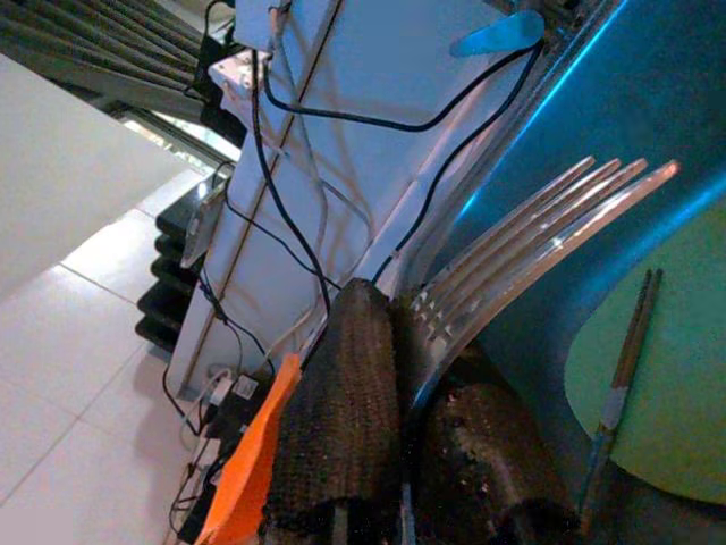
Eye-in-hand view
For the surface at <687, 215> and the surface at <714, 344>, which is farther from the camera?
surface at <687, 215>
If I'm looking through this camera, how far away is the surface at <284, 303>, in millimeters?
715
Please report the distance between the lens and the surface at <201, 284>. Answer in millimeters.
695
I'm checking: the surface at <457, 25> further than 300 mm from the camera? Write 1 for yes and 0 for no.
1
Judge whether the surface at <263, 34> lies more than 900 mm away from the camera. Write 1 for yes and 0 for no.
0
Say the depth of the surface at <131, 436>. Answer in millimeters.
889
